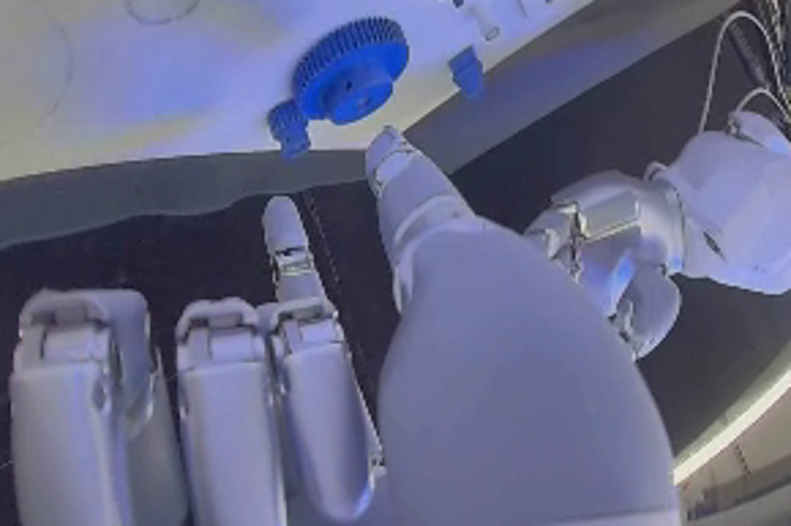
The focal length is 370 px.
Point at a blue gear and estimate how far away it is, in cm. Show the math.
Location: (353, 69)
Edges: (295, 101), (405, 46)
Span in the image = sqrt((405 - 295)^2 + (101 - 46)^2) = 123 px
Real span: about 5.8 cm
Distance = focal length * real span / span in the image = 370 * 5.8 / 123 = 17.4 cm
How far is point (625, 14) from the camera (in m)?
0.286
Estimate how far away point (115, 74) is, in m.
0.101
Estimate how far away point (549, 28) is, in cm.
25.9
